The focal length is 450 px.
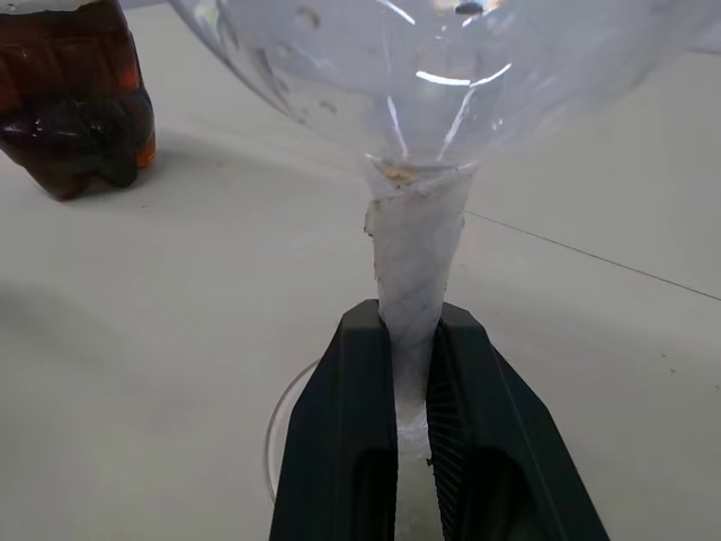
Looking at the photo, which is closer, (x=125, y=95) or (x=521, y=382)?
(x=521, y=382)

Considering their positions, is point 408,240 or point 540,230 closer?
point 408,240

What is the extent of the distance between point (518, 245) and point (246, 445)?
128mm

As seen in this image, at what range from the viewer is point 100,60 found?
204mm

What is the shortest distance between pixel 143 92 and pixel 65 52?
37 millimetres

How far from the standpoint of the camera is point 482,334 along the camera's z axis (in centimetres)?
7.5

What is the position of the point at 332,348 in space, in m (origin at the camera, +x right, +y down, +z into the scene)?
(-0.005, 0.013, 0.072)

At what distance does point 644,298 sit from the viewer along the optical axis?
0.158 meters

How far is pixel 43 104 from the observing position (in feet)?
0.658

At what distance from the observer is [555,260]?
17.4 centimetres

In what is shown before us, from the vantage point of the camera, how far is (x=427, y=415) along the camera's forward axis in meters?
0.082

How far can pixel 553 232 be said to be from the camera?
0.616 ft

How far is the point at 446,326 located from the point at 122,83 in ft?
0.706

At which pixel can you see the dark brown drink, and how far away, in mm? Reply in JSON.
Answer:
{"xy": [69, 107], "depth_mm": 204}

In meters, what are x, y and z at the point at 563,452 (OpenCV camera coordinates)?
(0.028, 0.025, 0.061)

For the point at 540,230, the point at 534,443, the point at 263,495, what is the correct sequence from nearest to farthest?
1. the point at 534,443
2. the point at 263,495
3. the point at 540,230

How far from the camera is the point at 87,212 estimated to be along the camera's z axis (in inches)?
8.06

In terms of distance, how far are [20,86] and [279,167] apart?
0.393ft
